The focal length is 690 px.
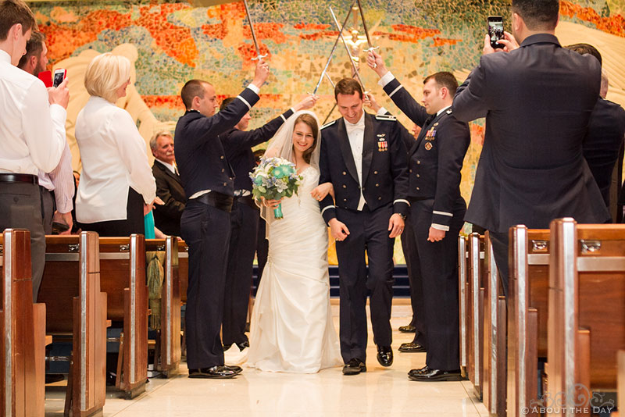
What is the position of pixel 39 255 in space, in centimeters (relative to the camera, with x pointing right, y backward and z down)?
(-125, -316, 22)

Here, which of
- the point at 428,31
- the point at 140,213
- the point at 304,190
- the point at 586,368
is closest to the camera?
the point at 586,368

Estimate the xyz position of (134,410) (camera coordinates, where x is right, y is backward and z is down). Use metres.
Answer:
(-0.98, -3.79, 1.11)

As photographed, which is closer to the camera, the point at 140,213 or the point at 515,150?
the point at 515,150

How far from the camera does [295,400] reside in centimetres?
405

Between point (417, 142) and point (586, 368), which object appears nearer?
point (586, 368)

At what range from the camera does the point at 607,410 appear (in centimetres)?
251

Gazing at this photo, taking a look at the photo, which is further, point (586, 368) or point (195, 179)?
point (195, 179)

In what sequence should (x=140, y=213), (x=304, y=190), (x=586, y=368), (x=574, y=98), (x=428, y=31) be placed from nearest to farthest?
(x=586, y=368), (x=574, y=98), (x=140, y=213), (x=304, y=190), (x=428, y=31)

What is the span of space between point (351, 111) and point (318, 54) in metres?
7.44

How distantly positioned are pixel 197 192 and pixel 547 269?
2.87 meters

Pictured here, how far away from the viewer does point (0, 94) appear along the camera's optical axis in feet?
10.2

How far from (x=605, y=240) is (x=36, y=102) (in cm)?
245

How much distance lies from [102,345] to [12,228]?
3.10 ft

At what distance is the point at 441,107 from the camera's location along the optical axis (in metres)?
4.96

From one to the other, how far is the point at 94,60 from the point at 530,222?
3000 millimetres

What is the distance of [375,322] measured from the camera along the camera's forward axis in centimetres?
489

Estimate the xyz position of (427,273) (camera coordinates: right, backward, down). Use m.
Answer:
(0.78, -4.66, 0.44)

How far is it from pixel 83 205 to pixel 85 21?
30.9ft

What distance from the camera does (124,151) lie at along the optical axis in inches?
169

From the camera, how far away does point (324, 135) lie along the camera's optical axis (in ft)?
17.4

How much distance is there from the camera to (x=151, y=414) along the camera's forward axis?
370cm

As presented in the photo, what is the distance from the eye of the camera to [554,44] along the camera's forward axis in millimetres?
2910
